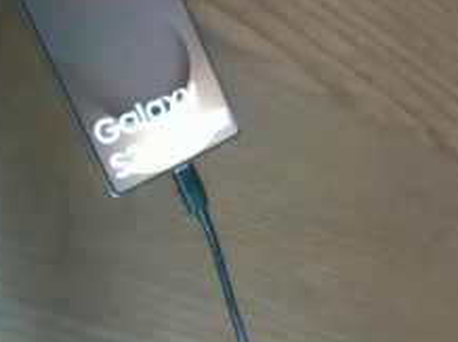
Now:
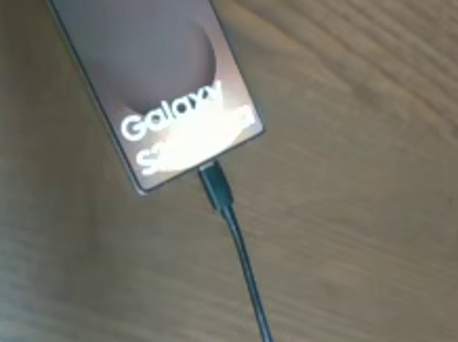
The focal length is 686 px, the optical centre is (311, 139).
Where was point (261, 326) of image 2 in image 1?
[237, 328]
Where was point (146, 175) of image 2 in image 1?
[119, 177]
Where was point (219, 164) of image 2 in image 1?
[194, 167]
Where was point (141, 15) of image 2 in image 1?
[115, 17]
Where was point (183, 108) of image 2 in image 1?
[157, 110]
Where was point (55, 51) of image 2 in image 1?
[27, 53]
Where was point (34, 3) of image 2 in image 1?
[5, 4]
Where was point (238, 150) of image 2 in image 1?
[213, 152]
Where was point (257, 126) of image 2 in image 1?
[232, 129]
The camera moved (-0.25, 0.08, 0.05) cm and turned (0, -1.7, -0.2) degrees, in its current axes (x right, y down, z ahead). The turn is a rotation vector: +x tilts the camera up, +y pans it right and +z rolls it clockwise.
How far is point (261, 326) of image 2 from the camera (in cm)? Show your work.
In image 1: (237, 328)
Lens distortion: small
Corrected for the turn = (237, 328) rotated by (0, 1.7, 0.2) degrees = (257, 327)
Parallax in x = 257 - 261 = -4 px, too small to triangulate
Depth ~ 38.4 cm
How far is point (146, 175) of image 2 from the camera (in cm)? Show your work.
In image 1: (119, 177)
Lens distortion: small
Corrected for the turn = (119, 177) rotated by (0, 1.7, 0.2) degrees = (141, 176)
Parallax in x = 141 - 146 = -5 px, too small to triangulate
Depth ~ 34.6 cm
